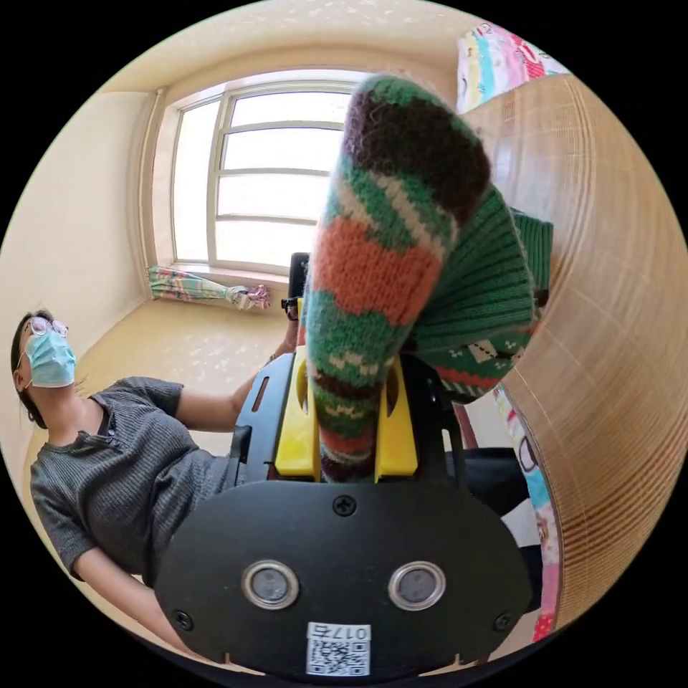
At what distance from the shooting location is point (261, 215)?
4.933 ft

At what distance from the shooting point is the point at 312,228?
5.195 feet

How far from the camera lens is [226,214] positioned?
1.459 meters
